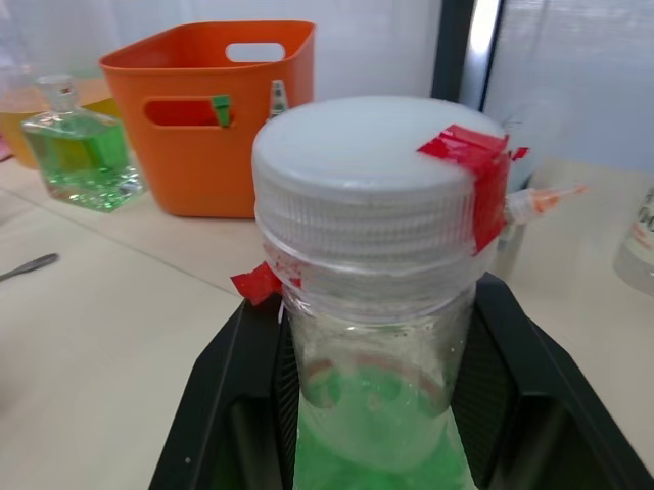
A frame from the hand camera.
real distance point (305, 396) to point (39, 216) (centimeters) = 46.3
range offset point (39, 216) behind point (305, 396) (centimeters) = 34.4
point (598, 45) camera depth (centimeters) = 53.3
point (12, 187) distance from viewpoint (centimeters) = 47.2
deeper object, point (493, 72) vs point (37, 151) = point (493, 72)
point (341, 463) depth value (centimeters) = 8.5
